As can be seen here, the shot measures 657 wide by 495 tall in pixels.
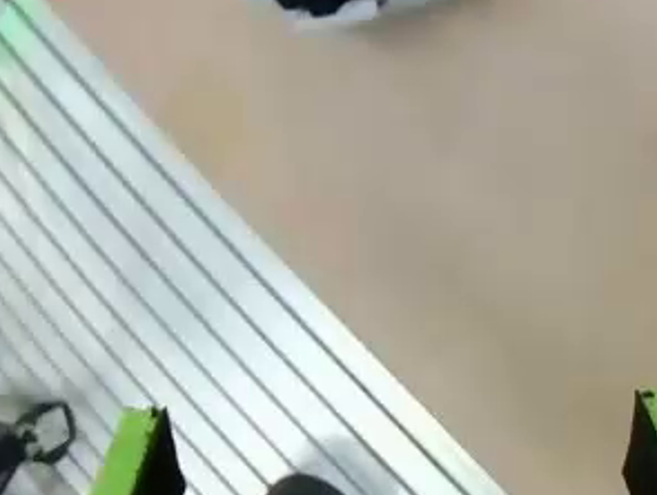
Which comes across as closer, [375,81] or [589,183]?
[589,183]

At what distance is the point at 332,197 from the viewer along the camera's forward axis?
0.36 metres

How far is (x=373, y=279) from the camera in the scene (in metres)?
0.36

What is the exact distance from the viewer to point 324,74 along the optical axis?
0.35m

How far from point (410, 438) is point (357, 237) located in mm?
235

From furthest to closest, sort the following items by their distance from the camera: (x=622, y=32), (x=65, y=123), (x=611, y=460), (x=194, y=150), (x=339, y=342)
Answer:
(x=65, y=123) > (x=339, y=342) > (x=194, y=150) > (x=611, y=460) > (x=622, y=32)

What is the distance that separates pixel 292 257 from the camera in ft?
1.25

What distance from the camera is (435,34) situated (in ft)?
1.04

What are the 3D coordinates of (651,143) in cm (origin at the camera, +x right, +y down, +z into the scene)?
(12.0, -3.8, 28.4)

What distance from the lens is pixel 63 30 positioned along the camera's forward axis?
0.61 metres

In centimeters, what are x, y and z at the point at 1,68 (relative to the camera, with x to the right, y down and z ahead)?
(-28.5, -15.3, 65.3)

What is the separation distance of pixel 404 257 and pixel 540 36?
0.372 ft

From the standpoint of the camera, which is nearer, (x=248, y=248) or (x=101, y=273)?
(x=248, y=248)

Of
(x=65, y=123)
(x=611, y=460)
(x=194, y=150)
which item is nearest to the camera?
(x=611, y=460)

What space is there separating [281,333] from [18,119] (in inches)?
11.90

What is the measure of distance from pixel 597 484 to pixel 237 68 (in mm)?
250

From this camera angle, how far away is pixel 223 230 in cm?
58.5

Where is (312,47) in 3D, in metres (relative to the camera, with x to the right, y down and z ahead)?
(-0.007, -0.087, 0.346)

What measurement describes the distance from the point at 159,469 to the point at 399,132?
0.23 metres

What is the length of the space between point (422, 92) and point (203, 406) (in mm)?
401

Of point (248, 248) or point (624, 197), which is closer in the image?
point (624, 197)

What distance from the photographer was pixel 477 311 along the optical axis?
34.3 centimetres

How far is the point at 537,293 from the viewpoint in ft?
1.07
